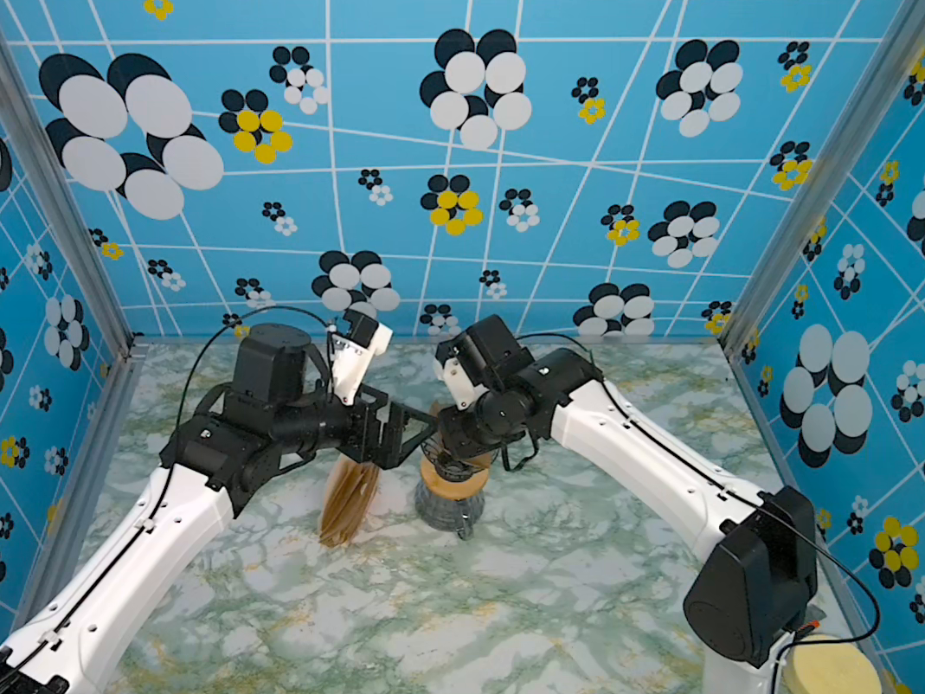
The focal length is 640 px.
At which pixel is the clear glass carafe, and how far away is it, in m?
(460, 516), 0.901 m
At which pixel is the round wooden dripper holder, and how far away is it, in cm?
(454, 491), 90.1 cm
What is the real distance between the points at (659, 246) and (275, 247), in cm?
66.7
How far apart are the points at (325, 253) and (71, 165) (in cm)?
41.9
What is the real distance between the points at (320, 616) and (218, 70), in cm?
77.6
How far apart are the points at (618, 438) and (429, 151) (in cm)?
60.3
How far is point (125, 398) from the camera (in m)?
1.170
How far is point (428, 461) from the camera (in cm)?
85.4
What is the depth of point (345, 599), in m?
0.913
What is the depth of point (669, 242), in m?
1.106
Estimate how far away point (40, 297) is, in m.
1.014
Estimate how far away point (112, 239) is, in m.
1.087
